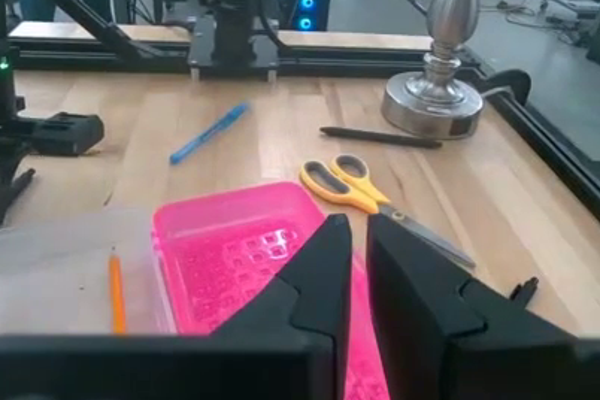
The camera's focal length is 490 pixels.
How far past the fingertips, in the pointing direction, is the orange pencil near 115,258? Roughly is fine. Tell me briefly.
About 23 cm along the axis.
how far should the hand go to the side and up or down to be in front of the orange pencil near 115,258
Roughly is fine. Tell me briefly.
17 cm left and 15 cm down to line up with the orange pencil near 115,258.
